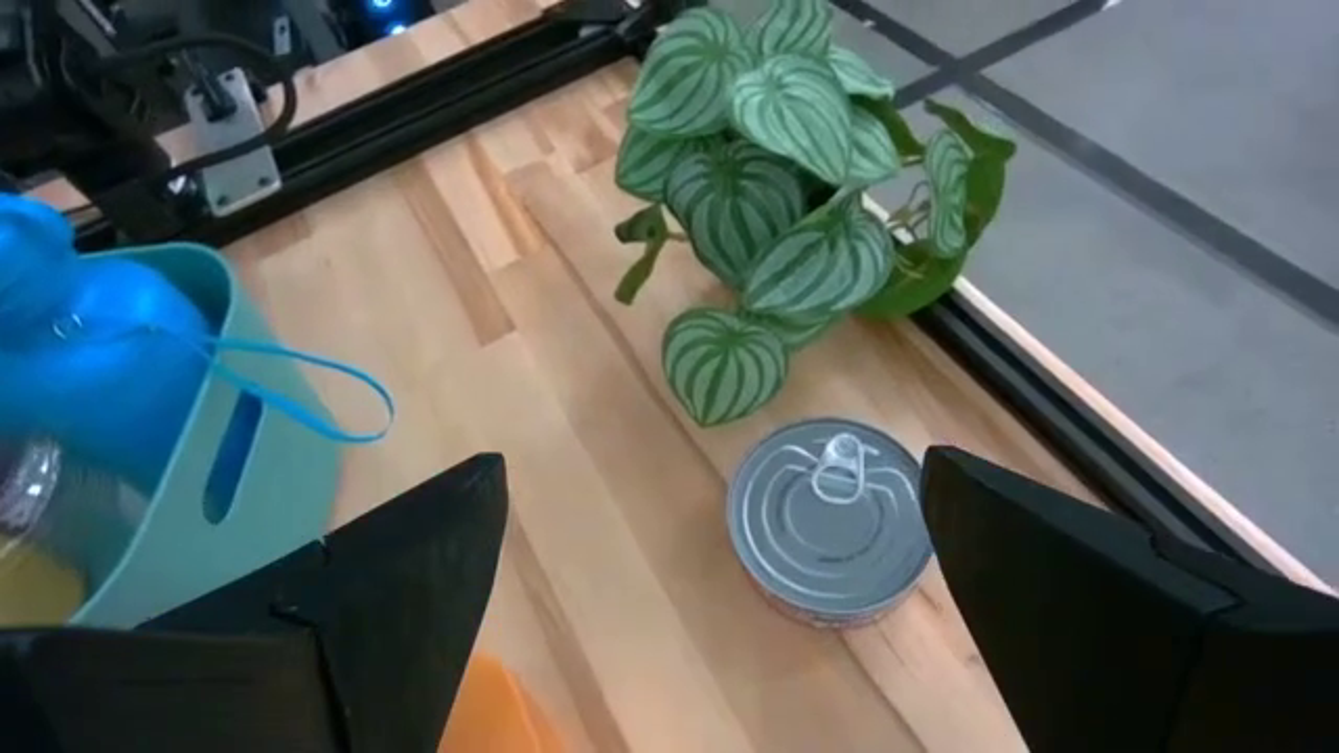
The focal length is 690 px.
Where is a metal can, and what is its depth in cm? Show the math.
Location: (829, 536)
Opposite edges: (812, 421), (843, 626)
Size in pixels = sqrt((843 - 812)^2 + (626 - 421)^2) = 207 px
Physical size: about 8.6 cm
Depth = focal length * physical size / size in pixels = 690 * 8.6 / 207 = 28.7 cm
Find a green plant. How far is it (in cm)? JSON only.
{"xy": [768, 132], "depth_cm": 26.2}
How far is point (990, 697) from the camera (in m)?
0.264
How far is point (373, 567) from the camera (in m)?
0.068
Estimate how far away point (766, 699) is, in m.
0.276
